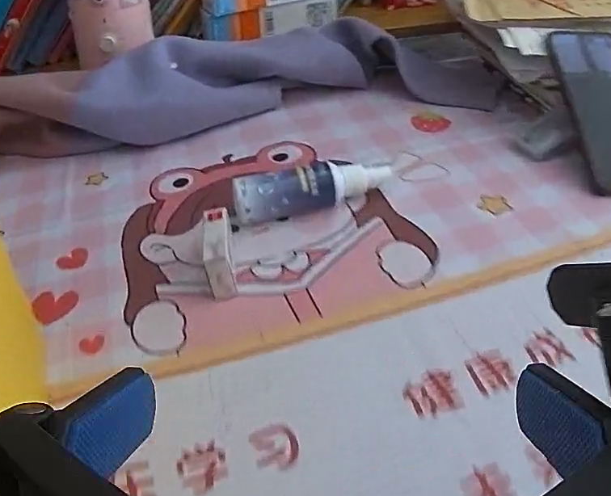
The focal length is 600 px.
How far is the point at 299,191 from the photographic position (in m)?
0.415

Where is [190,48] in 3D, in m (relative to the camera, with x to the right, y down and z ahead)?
(-0.109, -0.185, 0.534)

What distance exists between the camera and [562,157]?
0.479m

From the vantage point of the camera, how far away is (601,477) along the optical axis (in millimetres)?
70

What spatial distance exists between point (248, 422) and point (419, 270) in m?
0.151

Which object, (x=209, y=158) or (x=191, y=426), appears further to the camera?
(x=209, y=158)

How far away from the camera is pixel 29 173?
51.2cm

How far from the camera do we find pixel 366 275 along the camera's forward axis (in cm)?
38.0

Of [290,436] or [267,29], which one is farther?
[267,29]

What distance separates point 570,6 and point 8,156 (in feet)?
1.876

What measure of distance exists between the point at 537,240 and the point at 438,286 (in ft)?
0.286

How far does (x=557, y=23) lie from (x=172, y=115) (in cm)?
36.2

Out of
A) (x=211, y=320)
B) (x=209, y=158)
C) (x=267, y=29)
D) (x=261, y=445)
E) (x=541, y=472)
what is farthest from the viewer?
(x=267, y=29)

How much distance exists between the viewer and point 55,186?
491 mm

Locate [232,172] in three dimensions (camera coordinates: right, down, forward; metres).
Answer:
(-0.060, -0.061, 0.487)

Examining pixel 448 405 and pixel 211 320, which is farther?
pixel 211 320

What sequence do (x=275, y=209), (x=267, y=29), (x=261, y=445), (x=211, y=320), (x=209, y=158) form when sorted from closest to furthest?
(x=261, y=445) < (x=211, y=320) < (x=275, y=209) < (x=209, y=158) < (x=267, y=29)

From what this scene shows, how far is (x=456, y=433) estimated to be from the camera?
0.282 metres

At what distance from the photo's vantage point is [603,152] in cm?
43.5

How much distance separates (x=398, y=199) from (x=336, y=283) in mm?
100

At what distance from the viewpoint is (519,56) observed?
502 millimetres

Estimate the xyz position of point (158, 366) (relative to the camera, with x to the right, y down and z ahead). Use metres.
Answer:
(-0.083, 0.067, 0.330)

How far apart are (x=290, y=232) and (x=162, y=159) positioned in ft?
0.529
